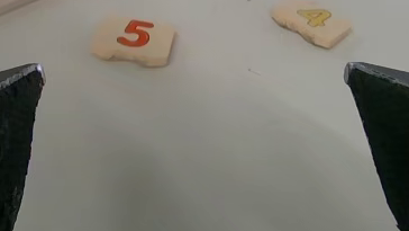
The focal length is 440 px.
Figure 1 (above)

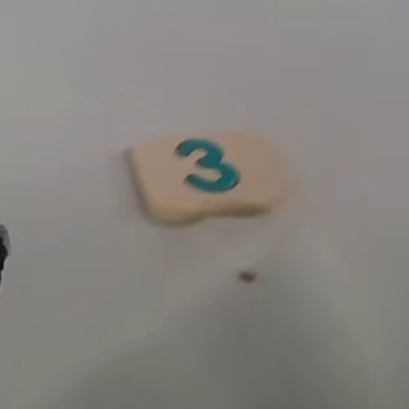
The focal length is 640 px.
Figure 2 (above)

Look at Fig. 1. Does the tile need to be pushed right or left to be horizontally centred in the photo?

Right.

